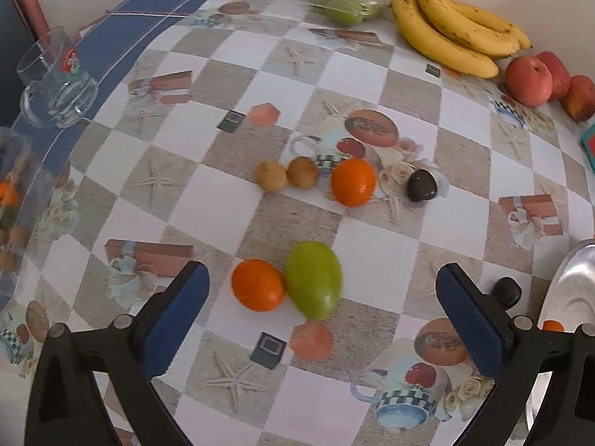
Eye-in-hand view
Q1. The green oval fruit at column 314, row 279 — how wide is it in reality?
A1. 1.4 inches wide.

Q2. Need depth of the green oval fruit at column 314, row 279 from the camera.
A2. Roughly 6.4 inches.

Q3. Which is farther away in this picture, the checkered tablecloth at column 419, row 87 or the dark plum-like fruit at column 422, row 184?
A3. The checkered tablecloth is further away.

